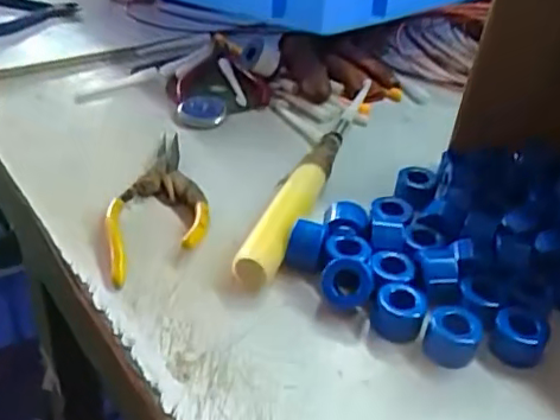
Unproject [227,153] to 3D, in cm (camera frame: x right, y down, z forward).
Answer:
(-4.6, -4.9, 59.5)

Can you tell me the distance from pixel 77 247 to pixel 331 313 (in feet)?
0.511

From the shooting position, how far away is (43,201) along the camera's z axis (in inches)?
17.56

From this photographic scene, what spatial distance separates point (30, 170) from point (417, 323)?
0.987 ft

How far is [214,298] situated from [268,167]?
25.2cm

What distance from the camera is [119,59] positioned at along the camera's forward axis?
0.690m

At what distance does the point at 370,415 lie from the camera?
0.321 meters

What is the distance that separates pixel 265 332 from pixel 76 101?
343 mm

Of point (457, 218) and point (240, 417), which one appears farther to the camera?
point (457, 218)

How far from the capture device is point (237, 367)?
1.109 ft

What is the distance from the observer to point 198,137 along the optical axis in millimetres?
570

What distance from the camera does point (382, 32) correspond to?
705mm

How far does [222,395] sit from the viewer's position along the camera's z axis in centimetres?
32.4

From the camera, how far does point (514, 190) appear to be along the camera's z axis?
47.2cm

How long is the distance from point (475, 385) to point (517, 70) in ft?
0.871

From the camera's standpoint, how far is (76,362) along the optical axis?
0.580m

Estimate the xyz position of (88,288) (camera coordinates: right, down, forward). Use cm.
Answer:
(-10.8, 4.4, 38.0)

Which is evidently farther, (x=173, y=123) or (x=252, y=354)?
(x=173, y=123)

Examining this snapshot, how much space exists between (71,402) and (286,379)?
0.337 m

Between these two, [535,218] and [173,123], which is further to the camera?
[173,123]

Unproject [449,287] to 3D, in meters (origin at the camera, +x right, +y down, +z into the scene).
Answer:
(0.095, 0.044, 0.387)

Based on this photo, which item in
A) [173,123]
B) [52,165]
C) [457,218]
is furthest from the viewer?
[173,123]

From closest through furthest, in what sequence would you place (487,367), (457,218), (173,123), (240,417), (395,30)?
(240,417)
(487,367)
(457,218)
(173,123)
(395,30)
